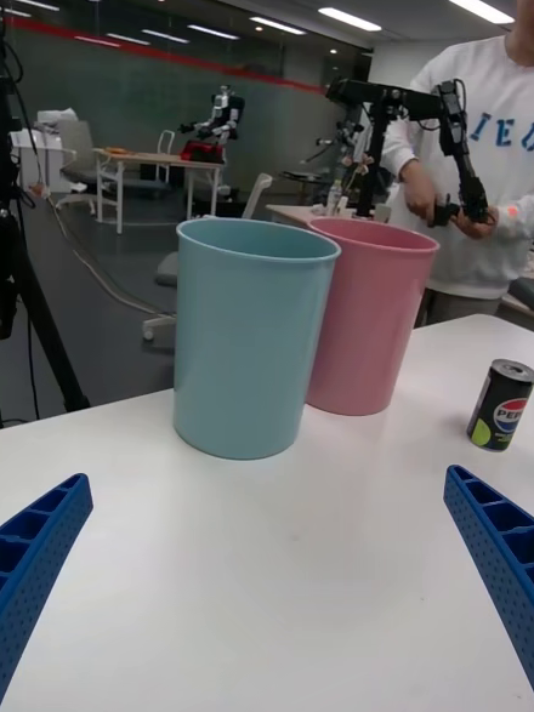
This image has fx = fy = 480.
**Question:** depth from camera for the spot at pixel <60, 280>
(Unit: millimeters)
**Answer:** Depth: 3031 mm.

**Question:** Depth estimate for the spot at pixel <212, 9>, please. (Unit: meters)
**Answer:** 4.684 m, roughly.

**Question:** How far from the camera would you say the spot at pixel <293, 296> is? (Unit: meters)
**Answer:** It's roughly 0.387 m from the lens.

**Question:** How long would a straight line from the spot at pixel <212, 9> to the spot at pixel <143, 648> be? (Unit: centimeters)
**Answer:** Best guess: 573.1 cm.

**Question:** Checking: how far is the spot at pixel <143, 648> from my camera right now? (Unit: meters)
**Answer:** That's 0.291 m.

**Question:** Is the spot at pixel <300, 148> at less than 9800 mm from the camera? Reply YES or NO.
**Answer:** YES

